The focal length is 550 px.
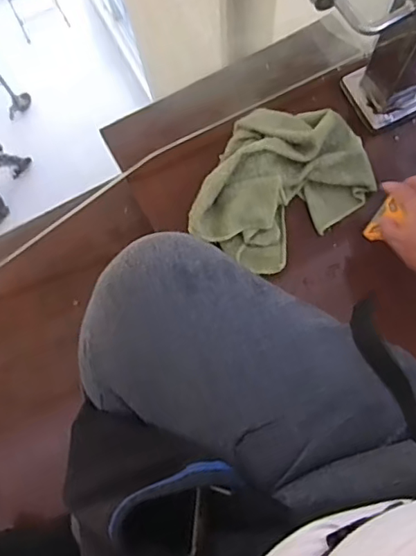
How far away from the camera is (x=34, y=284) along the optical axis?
770 millimetres

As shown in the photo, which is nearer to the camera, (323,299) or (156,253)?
(156,253)

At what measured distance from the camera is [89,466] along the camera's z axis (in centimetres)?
53.1

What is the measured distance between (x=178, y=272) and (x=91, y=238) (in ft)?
1.158

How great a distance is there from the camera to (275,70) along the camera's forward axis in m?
0.616

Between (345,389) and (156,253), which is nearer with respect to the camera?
(345,389)

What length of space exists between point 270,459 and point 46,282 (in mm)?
457

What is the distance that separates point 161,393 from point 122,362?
0.043 m

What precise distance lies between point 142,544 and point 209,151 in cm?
48.0

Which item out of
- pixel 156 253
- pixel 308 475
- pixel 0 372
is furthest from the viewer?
pixel 0 372

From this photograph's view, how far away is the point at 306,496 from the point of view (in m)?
0.416

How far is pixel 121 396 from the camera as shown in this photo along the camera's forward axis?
49.4cm

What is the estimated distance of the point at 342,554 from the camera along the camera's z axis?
0.266 metres

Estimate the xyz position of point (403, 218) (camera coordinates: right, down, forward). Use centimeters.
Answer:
(18.7, -5.9, 50.7)

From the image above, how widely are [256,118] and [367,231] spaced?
0.600ft

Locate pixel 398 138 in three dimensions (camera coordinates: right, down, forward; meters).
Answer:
(0.237, -0.175, 0.647)

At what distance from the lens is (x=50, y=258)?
776mm

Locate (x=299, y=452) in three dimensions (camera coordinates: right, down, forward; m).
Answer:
(0.071, 0.129, 0.428)

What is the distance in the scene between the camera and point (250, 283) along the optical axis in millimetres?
480

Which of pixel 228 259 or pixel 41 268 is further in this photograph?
pixel 41 268

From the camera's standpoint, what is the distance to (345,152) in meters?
0.609

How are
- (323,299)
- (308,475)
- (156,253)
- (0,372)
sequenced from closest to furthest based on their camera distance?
(308,475) < (156,253) < (323,299) < (0,372)

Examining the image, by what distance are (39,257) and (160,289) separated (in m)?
0.365
